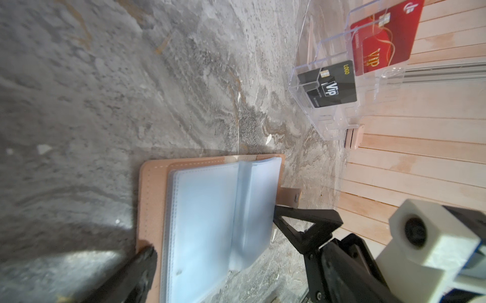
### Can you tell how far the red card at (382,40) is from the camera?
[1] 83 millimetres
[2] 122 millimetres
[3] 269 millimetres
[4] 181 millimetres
[4]

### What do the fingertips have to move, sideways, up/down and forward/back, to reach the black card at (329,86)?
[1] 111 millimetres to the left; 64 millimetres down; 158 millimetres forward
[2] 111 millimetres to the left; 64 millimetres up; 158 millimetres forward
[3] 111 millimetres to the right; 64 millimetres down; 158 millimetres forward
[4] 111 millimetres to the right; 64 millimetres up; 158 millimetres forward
[4]

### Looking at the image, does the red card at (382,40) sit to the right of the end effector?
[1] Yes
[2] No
[1]

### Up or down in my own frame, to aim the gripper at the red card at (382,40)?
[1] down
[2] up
[2]

